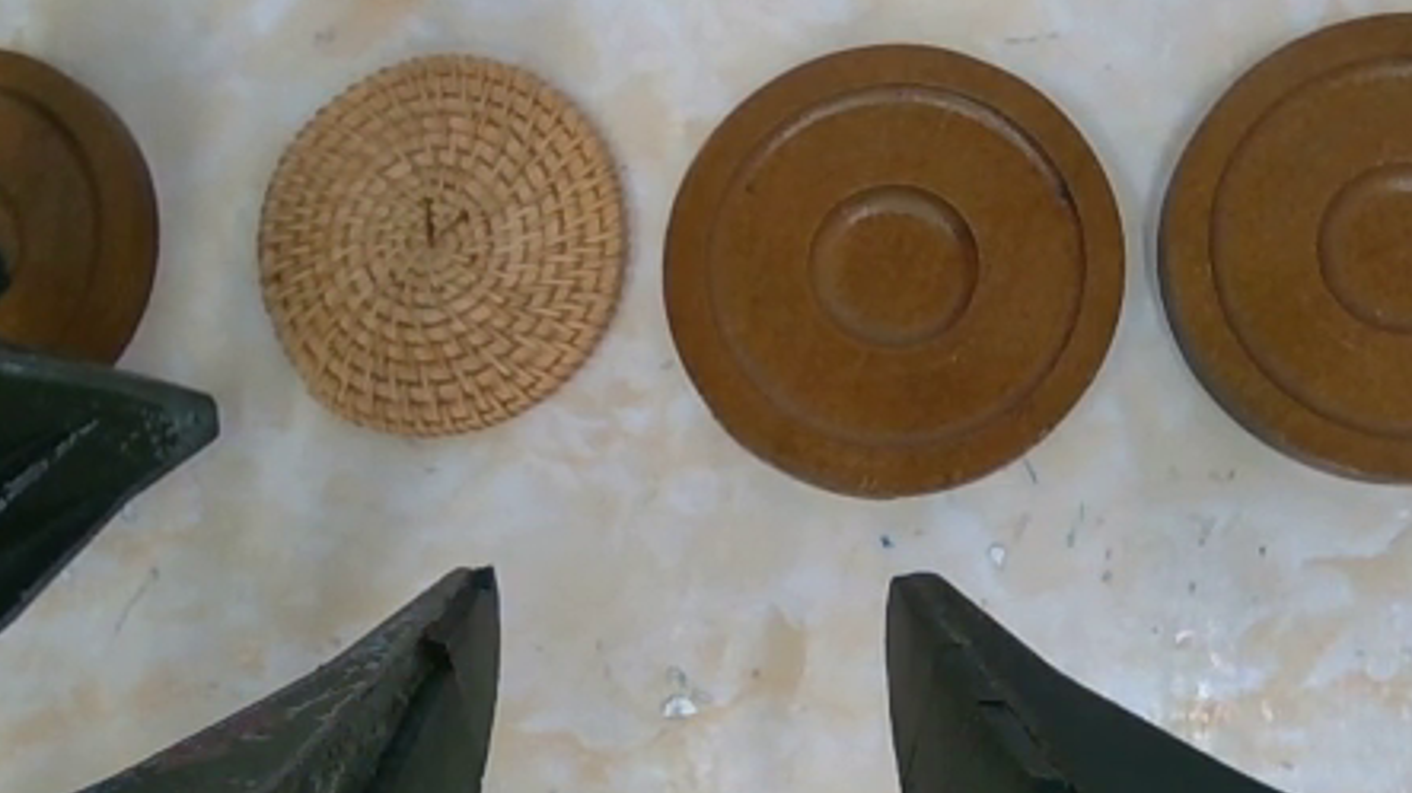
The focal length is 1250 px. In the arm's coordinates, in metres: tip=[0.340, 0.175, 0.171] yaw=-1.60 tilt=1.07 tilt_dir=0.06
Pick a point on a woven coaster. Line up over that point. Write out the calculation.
Woven coaster: at (444, 211)
Going straight down, the gripper lands at: (799, 633)
Gap right in the image: about -0.089 m
Gap up in the image: about 0.105 m
Image right, in the arm's axes = (cos(yaw), sin(yaw)) = (cos(-1.60), sin(-1.60)) = (-0.029, -1.000)
Image up, in the arm's axes = (-sin(yaw), cos(yaw)) = (1.000, -0.029)
Move = gap right * image right + gap up * image up = -0.089 * (-0.029, -1.000) + 0.105 * (1.000, -0.029) = (0.108, 0.086) m
Target = tip + move = (0.340, 0.175) + (0.108, 0.086) = (0.448, 0.261) m
Length of the move = sqrt(0.108^2 + 0.086^2) = 0.138 m
Lined up already (within 0.02 m)? 0.138 >= 0.02, so no
